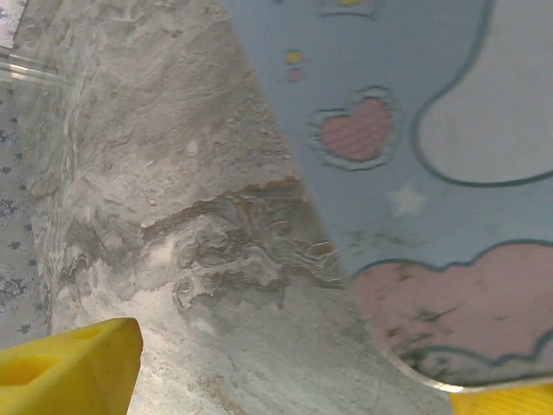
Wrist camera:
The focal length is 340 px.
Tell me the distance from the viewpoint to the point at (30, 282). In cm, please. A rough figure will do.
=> 47 cm
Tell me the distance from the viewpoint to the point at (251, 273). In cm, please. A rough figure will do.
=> 19 cm
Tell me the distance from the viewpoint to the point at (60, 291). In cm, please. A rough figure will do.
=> 38 cm
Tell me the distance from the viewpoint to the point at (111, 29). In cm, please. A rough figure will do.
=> 29 cm
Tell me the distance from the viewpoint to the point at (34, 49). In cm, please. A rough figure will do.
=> 43 cm
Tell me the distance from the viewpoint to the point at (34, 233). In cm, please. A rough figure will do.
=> 44 cm
